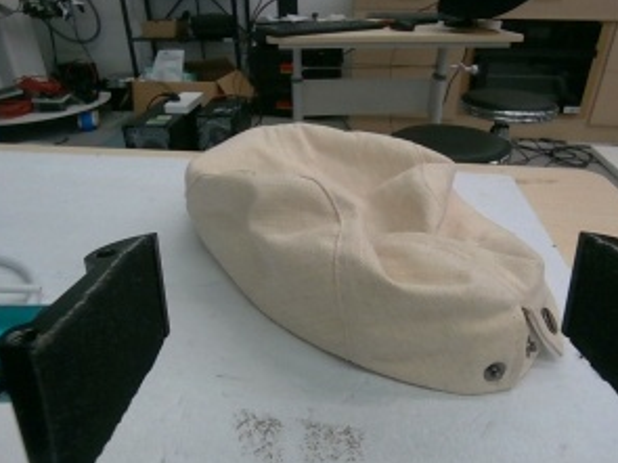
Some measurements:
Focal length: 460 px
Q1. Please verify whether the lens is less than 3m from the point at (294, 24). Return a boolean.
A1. True

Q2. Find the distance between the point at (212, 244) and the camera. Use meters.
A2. 0.262m, roughly.

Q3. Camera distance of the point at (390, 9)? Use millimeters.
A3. 2361mm from the camera.

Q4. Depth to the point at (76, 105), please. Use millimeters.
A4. That's 2741mm.

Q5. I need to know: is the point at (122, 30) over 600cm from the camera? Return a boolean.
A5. False

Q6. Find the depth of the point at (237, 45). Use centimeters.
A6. It's roughly 287.6cm from the lens.

